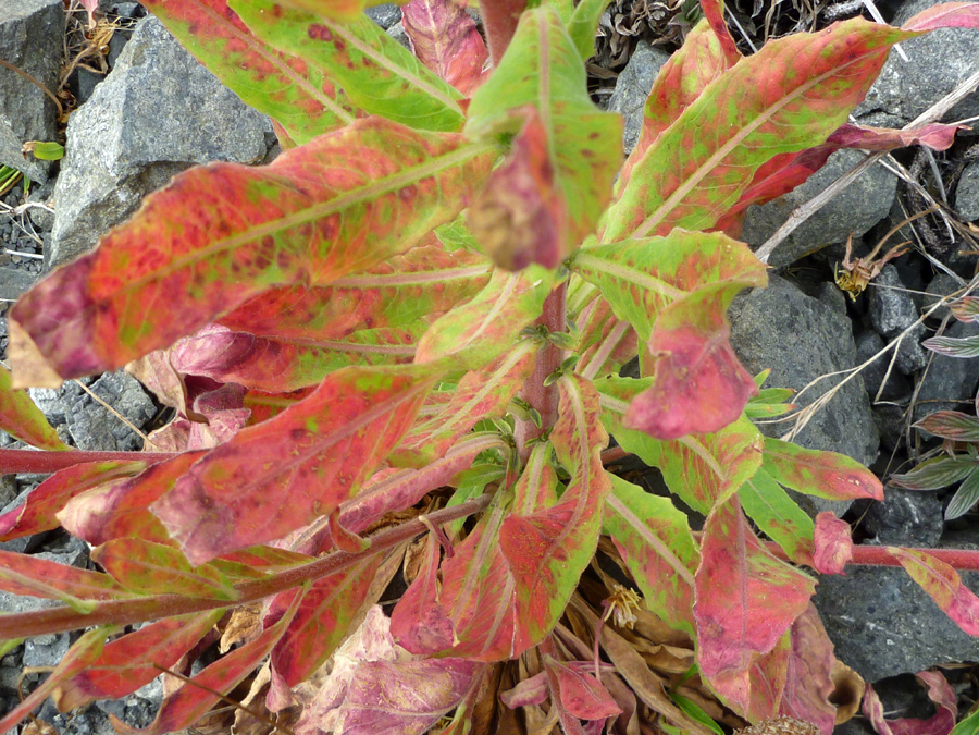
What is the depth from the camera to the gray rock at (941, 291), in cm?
45.7
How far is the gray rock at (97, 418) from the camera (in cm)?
51.4
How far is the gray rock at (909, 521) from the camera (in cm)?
43.3
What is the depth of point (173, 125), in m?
0.534
